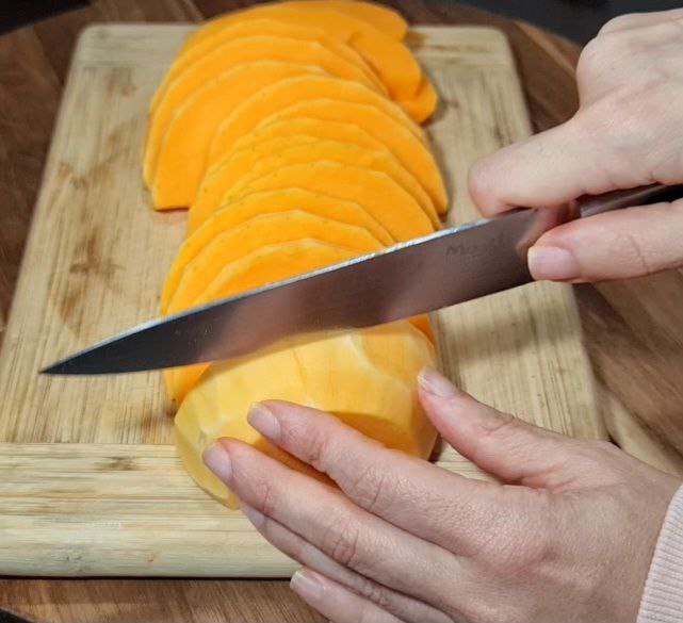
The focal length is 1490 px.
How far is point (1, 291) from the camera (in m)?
0.65
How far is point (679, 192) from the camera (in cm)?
53.0
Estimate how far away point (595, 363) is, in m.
0.62
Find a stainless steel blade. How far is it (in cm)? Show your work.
Pixel: (324, 299)
Edge pixels: (47, 372), (529, 227)
Span in pixels = √((529 - 47)² + (372 - 227)²) = 503 px
Physical span ≈ 17.9 cm
Depth = focal length · physical span / span in pixels = 1490 · 17.9 / 503 = 53.0 cm
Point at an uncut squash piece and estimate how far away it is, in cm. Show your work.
Pixel: (313, 386)
Edge pixels: (175, 426), (433, 364)
Span in pixels = √((433 - 175)² + (426 - 364)²) = 265 px
Physical span ≈ 9.6 cm
Depth = focal length · physical span / span in pixels = 1490 · 9.6 / 265 = 54.0 cm
